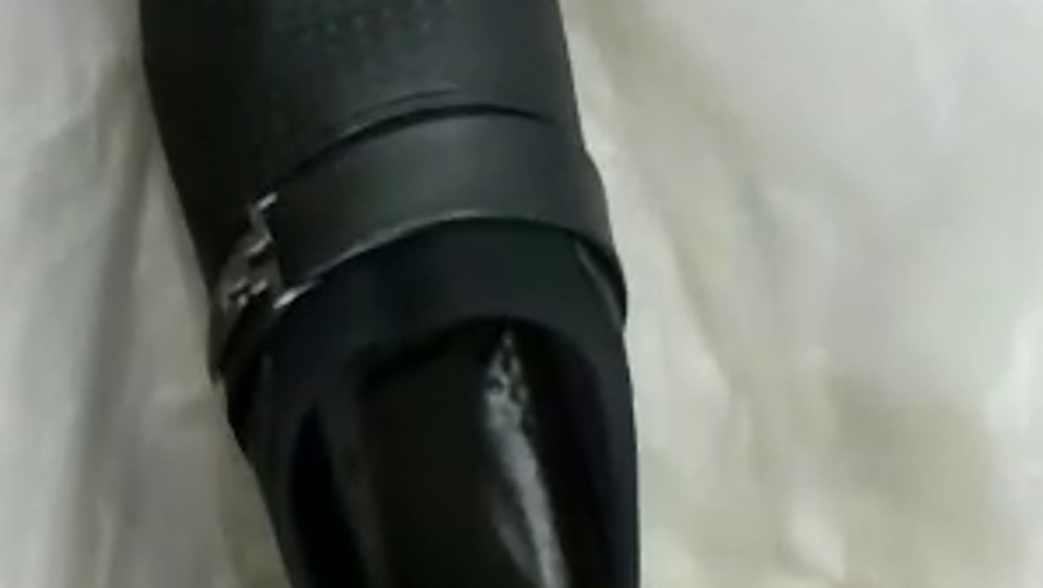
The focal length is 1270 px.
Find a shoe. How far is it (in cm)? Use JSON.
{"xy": [355, 47], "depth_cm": 22.6}
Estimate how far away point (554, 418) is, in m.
0.234
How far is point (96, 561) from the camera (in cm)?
26.2
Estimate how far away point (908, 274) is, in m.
0.261
